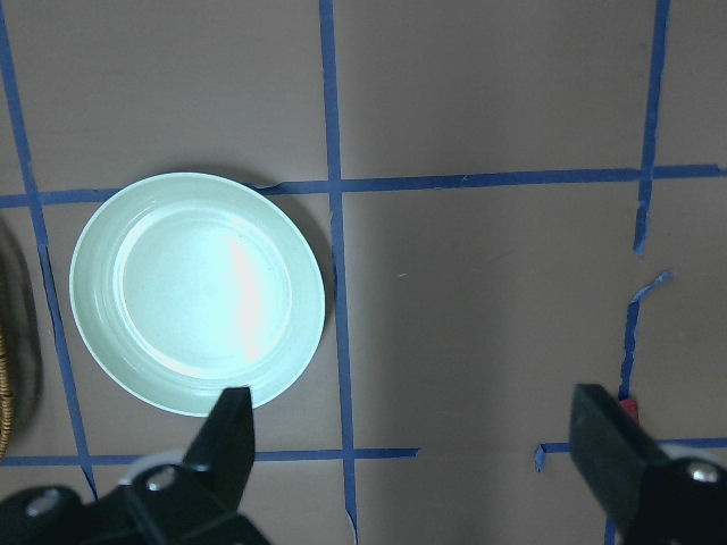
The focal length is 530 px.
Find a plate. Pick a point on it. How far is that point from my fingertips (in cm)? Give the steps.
Where the fingertips would meet: at (410, 399), depth ≈ 15.9 cm
Plate: at (198, 298), depth ≈ 42.9 cm
Ahead = object depth − fingertip depth = 42.9 − 15.9 = 27.0 cm
Right of the fingertips ≈ -15.2 cm
Down from the fingertips ≈ -1.6 cm
Straight-line distance = √(ahead² + right² + down²) = √(27.0² + (-15.2)² + (-1.6)²) = 31.0 cm
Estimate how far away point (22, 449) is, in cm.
47.2
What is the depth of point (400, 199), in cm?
41.0
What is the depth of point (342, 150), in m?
0.401
